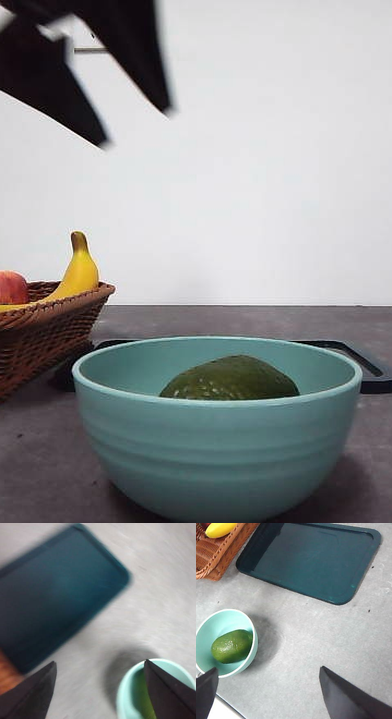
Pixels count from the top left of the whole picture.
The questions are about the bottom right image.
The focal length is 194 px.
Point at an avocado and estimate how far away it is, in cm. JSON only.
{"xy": [231, 646], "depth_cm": 32.3}
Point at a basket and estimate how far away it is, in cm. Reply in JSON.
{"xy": [200, 553], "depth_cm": 50.1}
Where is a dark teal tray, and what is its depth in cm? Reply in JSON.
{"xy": [312, 558], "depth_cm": 38.8}
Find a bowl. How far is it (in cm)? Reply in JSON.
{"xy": [219, 624], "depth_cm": 37.4}
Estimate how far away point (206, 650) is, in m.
0.360
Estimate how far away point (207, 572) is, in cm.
39.1
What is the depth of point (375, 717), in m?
0.070
